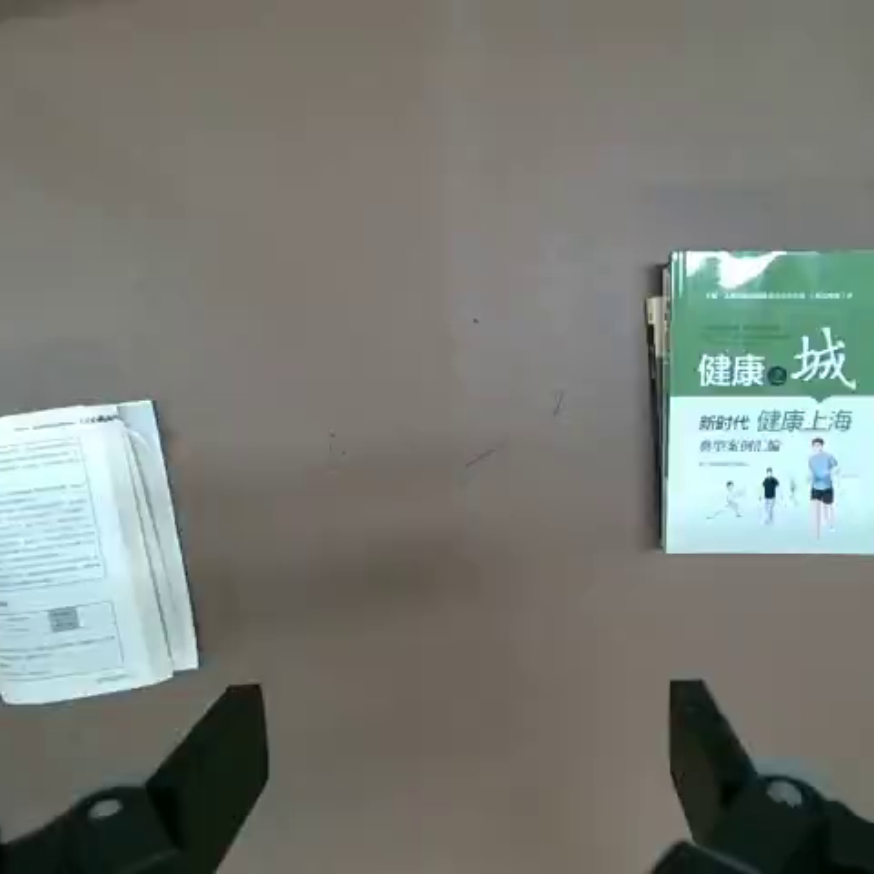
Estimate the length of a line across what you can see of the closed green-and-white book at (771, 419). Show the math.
Real size ≈ 24.0 cm
Edge pixels: (771, 252), (771, 552)
Apparent size = 552 - 252 = 300 px
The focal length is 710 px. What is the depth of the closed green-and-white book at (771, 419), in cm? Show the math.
Depth = focal length · real size / apparent size = 710 · 24.0 / 300 = 56.8 cm
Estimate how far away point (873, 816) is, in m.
0.634
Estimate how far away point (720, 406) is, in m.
0.560
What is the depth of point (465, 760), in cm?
63.2
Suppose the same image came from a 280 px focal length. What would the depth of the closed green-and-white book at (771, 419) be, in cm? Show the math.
Depth = focal length · real size / apparent size = 280 · 24.0 / 300 = 22.4 cm
